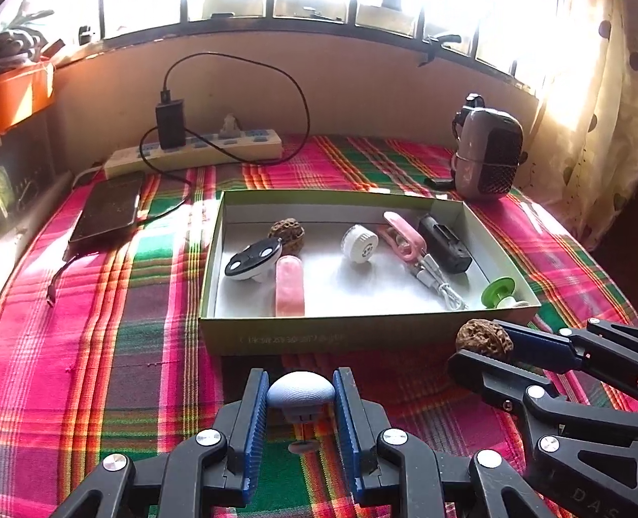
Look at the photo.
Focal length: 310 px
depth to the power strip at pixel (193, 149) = 388 millimetres
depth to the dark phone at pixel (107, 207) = 282 millimetres
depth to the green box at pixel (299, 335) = 171 millimetres
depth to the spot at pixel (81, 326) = 176 millimetres
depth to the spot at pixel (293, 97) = 490 millimetres
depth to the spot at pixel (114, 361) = 161 millimetres
